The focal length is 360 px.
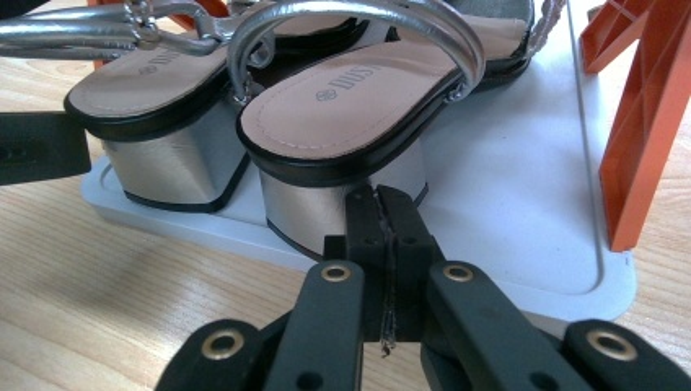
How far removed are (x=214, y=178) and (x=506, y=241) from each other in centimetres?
11.7

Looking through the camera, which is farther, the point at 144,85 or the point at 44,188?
the point at 44,188

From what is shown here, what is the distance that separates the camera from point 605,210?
0.129 metres

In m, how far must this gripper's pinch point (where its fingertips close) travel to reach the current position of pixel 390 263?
0.039

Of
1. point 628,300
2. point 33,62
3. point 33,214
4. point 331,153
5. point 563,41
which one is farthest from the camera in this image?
point 33,62

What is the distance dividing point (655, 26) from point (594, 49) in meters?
0.074

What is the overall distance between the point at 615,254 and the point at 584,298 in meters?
0.022

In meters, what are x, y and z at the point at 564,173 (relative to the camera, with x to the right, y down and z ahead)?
(0.092, -0.009, 0.147)

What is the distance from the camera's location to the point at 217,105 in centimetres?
12.9

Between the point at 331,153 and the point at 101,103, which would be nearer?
the point at 331,153

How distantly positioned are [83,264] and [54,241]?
0.026m

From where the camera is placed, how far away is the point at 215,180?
147 millimetres

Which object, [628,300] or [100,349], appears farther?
[100,349]

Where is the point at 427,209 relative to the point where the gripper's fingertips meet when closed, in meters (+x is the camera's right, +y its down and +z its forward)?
(0.025, -0.001, 0.032)

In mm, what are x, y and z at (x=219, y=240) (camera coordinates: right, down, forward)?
(-53, 19, 150)

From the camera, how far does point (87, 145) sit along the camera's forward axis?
0.133 meters

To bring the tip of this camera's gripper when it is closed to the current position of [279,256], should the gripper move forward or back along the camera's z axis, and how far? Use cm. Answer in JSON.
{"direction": "forward", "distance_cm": 2.9}

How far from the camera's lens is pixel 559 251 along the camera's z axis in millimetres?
126

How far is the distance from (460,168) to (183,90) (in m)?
0.116

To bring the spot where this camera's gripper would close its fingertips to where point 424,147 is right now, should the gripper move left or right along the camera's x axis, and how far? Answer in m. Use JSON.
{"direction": "right", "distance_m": 0.029}

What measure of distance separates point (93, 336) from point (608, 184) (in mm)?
206

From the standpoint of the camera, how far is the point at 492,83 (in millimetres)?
187

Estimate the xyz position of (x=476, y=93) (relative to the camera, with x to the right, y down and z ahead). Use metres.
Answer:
(0.070, -0.054, 0.187)

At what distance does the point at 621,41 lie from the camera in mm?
151

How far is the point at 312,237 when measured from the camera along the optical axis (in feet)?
0.359

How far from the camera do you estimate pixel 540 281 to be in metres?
0.120

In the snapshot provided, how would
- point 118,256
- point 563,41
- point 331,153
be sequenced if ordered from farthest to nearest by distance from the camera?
1. point 563,41
2. point 118,256
3. point 331,153
